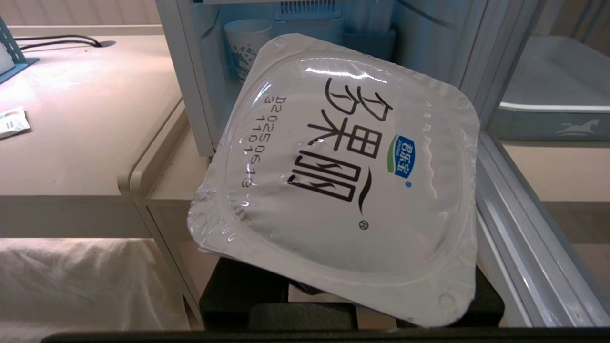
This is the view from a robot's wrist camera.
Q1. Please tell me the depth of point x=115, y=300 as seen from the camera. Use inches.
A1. 28.7

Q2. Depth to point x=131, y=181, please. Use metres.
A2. 0.396

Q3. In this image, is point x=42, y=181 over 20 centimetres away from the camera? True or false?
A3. True.

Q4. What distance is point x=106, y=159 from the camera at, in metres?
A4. 0.462

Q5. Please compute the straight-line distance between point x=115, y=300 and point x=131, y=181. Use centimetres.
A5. 49.7

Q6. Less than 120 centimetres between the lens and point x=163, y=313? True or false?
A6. True.

